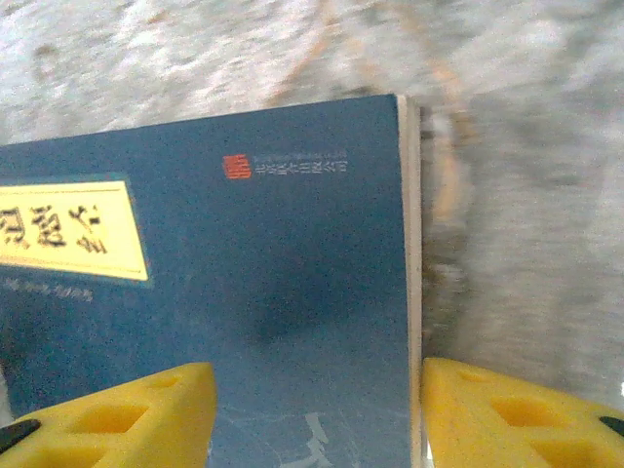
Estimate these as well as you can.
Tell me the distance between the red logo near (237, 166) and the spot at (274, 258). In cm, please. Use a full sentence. As the crow flies, the red logo near (237, 166) to the spot at (274, 258) is 2.4cm.
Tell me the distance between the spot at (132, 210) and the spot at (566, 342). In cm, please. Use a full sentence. As the crow flies, the spot at (132, 210) to the spot at (566, 342) is 11.3cm.
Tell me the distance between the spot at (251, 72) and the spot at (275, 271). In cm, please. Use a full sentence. As the crow flies, the spot at (251, 72) to the spot at (275, 271) is 5.3cm.
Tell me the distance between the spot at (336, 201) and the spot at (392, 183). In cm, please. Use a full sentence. As the crow flies, the spot at (336, 201) to the spot at (392, 183) is 1.2cm.
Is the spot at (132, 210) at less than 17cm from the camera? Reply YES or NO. YES
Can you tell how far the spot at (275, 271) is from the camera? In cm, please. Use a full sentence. The image puts the spot at (275, 271) at a depth of 9.2cm.
